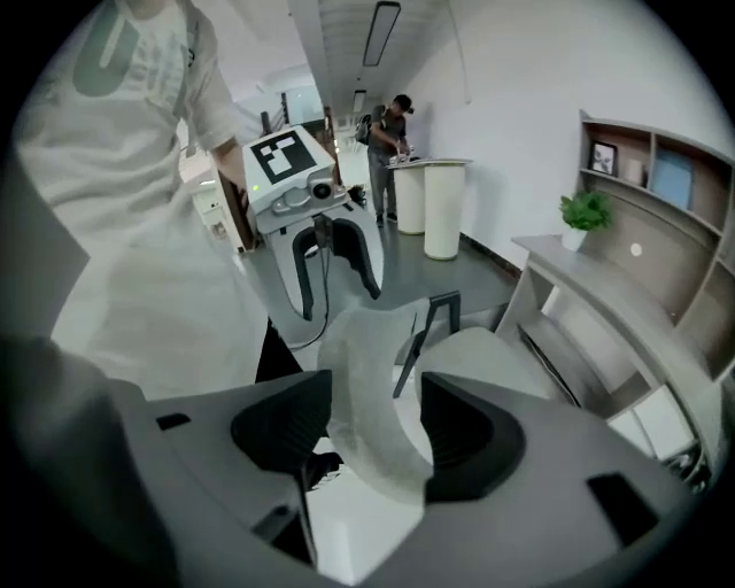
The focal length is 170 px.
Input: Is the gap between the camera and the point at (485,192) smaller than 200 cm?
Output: Yes.
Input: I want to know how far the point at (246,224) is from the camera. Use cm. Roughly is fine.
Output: 216 cm.
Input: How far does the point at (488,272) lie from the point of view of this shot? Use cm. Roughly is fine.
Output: 115 cm.
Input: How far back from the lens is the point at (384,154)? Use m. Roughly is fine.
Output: 1.93 m.
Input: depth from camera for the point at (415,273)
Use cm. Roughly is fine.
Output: 126 cm.
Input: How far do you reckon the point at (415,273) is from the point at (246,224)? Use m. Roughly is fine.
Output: 2.51 m.
